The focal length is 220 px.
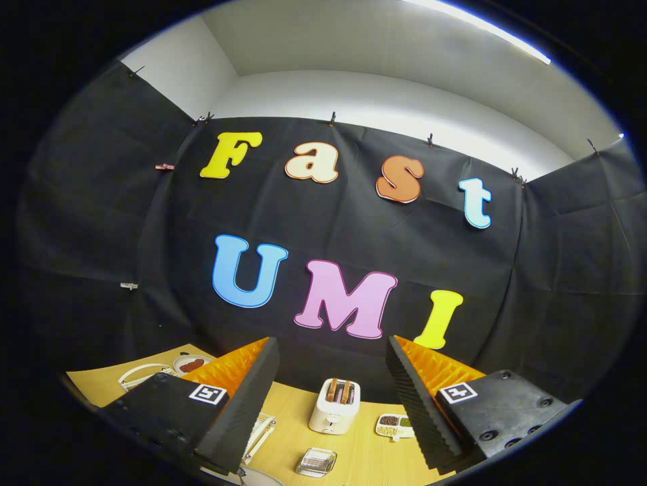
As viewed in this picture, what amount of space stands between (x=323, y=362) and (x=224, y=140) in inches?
52.46

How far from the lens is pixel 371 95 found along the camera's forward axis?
104.6 cm

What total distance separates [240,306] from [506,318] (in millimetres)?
1239

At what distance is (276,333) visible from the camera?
81.5cm

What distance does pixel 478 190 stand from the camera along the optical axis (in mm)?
870

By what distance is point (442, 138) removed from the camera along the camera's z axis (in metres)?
0.973

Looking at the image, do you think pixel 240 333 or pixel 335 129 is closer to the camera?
pixel 240 333

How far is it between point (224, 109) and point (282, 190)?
929mm

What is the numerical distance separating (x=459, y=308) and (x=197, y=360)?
1.148m

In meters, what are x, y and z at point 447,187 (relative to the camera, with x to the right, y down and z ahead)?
(0.563, -0.297, 0.869)

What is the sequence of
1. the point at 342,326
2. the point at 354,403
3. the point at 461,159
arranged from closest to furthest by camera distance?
1. the point at 354,403
2. the point at 342,326
3. the point at 461,159

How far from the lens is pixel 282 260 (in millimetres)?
857

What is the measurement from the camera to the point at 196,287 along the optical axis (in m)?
0.877

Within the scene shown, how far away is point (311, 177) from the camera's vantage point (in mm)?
913

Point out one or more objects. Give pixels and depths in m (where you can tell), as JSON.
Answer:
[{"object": "small clear glass dish", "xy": [316, 463]}, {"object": "small white plate", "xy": [191, 366]}, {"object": "dish rack", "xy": [137, 375]}, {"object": "white toaster", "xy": [335, 405], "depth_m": 0.459}, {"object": "wooden table", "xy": [365, 453]}]

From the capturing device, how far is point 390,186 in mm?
889

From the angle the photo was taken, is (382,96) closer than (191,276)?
No

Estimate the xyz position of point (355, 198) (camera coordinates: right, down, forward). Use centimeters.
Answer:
(12.9, -20.7, 87.8)
